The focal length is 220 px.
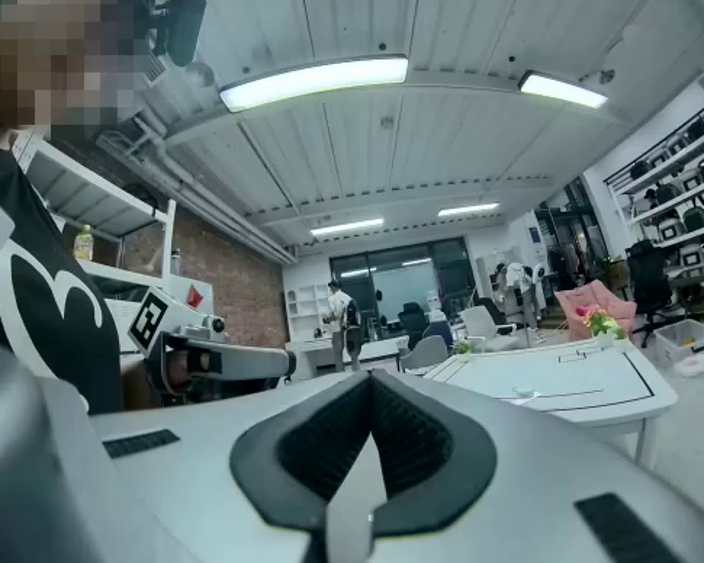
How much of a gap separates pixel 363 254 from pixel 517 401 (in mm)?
4632

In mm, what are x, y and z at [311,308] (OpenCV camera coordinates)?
(-894, 594, 4792)

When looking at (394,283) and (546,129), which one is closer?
(546,129)

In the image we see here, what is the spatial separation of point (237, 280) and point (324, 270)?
2071 mm

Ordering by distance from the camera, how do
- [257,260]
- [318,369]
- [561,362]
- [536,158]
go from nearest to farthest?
[561,362] < [536,158] < [257,260] < [318,369]

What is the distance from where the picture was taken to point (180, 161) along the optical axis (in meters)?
1.923

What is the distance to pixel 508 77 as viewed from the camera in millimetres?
1244

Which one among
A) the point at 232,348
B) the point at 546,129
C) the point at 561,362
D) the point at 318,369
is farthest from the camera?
the point at 318,369

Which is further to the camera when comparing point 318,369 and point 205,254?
point 318,369

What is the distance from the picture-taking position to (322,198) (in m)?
3.307

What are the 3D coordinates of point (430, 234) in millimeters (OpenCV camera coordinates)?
(1835, -1099, 4833)

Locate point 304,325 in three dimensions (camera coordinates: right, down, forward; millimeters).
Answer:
(-1057, 979, 4778)

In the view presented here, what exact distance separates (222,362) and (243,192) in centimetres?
325.1

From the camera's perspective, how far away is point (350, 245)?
497.5 centimetres

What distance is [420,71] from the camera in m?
1.302

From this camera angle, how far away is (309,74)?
3.330 ft

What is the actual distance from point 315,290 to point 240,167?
3036 millimetres

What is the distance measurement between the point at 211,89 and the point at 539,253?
7.015m

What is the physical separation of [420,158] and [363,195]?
1077mm

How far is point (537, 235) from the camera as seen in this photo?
15.173 feet

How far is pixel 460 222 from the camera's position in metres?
4.797

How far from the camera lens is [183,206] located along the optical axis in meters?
2.184

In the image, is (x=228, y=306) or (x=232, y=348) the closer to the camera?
(x=232, y=348)
